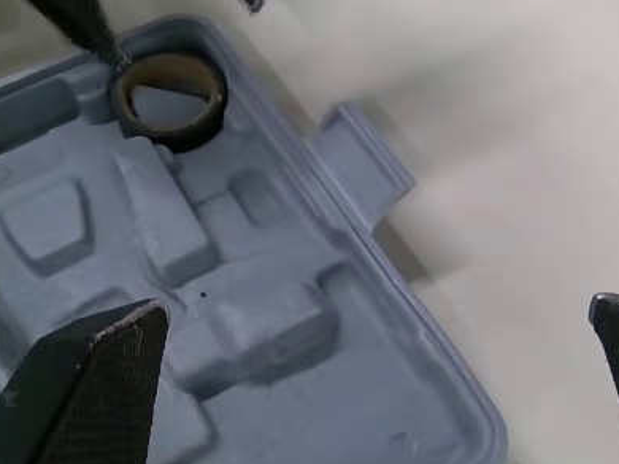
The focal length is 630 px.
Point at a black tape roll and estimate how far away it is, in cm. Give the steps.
Pixel: (175, 72)
Endpoints: (111, 101), (226, 101)
Size in pixels = 226 - 111 = 115 px
True size ≈ 4.2 cm
Depth = focal length × true size / size in pixels = 630 × 4.2 / 115 = 23.0 cm
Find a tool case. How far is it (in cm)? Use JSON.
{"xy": [322, 421], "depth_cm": 17.5}
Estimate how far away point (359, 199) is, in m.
0.194
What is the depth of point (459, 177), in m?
0.226
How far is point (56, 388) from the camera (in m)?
0.068
